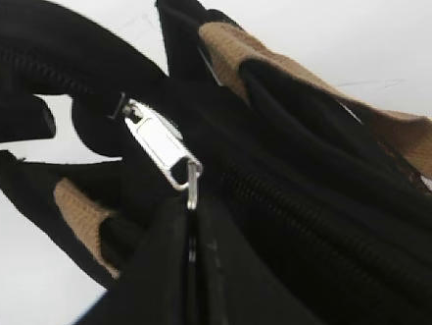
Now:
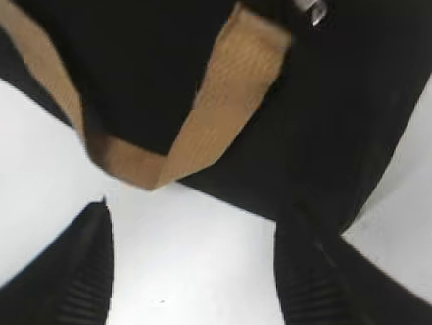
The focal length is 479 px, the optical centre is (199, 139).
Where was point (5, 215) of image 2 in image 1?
out of view
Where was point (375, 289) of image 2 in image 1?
on the gripper
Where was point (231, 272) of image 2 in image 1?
out of view
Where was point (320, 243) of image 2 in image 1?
on the gripper
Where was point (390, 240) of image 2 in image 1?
out of view
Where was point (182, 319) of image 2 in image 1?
out of view
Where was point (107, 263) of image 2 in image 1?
on the gripper
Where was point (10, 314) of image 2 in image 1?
on the gripper
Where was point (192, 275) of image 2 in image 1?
out of view
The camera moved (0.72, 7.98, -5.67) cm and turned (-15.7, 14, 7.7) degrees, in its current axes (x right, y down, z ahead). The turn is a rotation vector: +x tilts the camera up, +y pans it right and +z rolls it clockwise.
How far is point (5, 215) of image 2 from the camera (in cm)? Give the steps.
In image 1: out of view, so can't triangulate
Depth ≈ 37.0 cm
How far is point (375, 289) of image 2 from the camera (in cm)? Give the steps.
In image 1: it moves with the camera, so can't triangulate
Depth ≈ 8.0 cm
